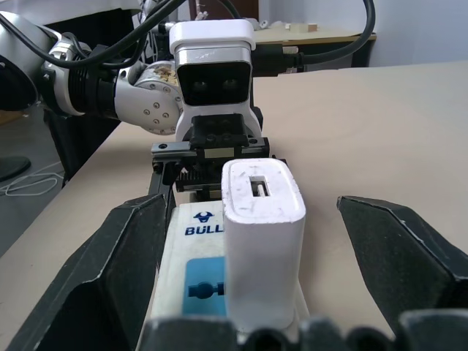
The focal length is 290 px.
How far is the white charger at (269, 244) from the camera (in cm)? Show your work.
Real size: about 2.1 cm
Edge pixels: (224, 246), (302, 243)
Apparent size = sqrt((302 - 224)^2 + (246 - 243)^2) = 78 px
Depth = focal length * real size / apparent size = 290 * 2.1 / 78 = 7.8 cm
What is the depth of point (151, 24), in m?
0.17
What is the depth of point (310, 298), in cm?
14.4
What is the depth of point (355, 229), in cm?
9.2
